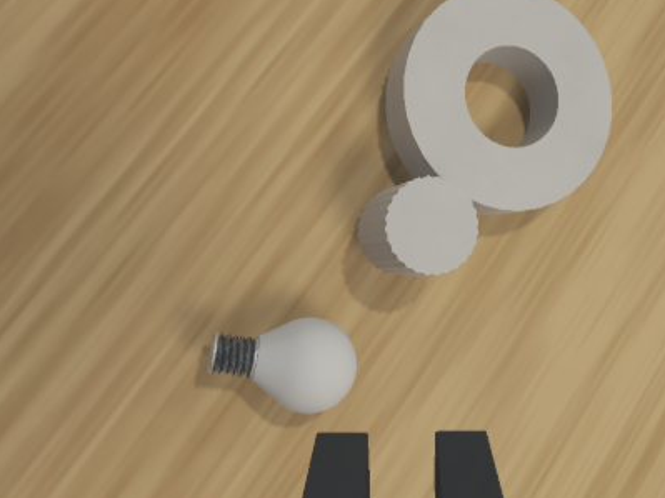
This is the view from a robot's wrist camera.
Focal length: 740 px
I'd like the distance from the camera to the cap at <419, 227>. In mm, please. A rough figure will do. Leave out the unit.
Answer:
202
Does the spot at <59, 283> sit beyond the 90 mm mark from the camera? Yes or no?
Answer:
Yes.
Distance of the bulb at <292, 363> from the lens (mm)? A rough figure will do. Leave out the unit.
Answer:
199
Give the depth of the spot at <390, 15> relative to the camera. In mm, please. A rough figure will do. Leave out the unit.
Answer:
235
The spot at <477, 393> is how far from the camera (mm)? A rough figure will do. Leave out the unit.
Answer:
237
